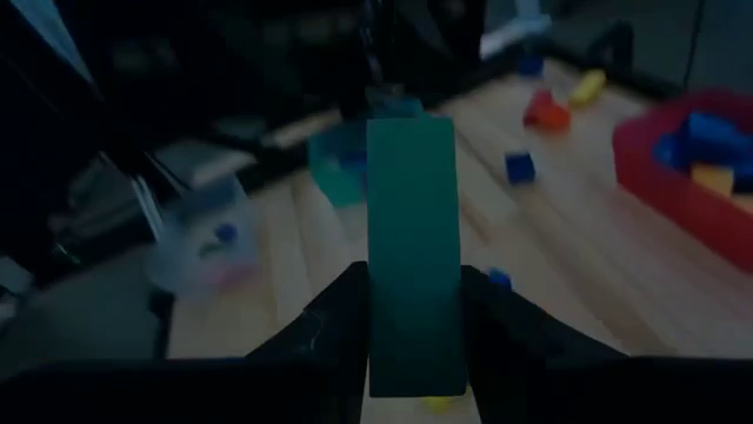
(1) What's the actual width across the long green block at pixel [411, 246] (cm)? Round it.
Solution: 2 cm
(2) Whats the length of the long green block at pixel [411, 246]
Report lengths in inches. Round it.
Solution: 3 in
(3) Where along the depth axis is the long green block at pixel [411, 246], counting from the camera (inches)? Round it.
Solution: 4 in
